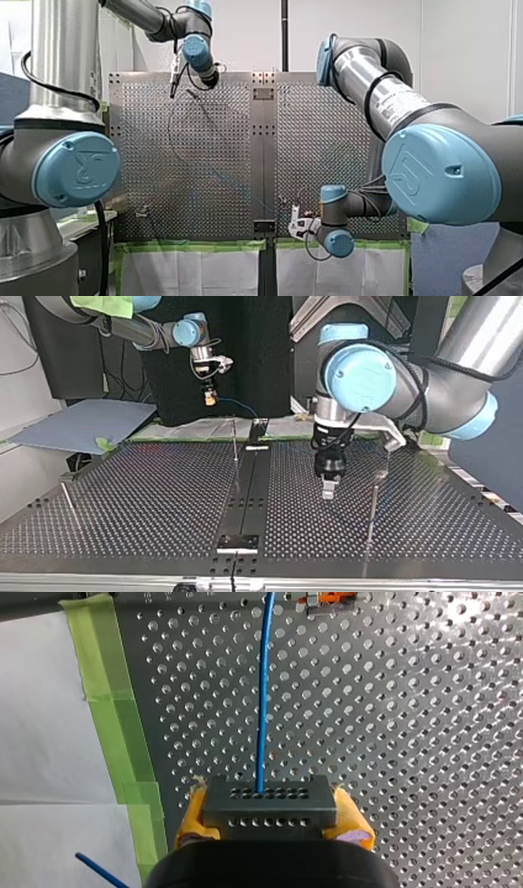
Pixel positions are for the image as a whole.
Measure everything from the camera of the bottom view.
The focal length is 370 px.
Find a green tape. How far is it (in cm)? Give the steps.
Pixel: (111, 716)
Edges: (99, 742), (143, 730)
Span in pixels = √((143 - 99)² + (742 - 730)²) = 46 px
True span ≈ 5.1 cm
Depth = focal length × true span / span in pixels = 370 × 5.1 / 46 = 41.0 cm
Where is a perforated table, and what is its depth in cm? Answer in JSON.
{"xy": [432, 745], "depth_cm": 37.1}
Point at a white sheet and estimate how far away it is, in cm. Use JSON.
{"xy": [42, 753], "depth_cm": 41.4}
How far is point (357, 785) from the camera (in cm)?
39.4
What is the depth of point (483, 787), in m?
0.382
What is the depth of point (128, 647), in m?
0.365
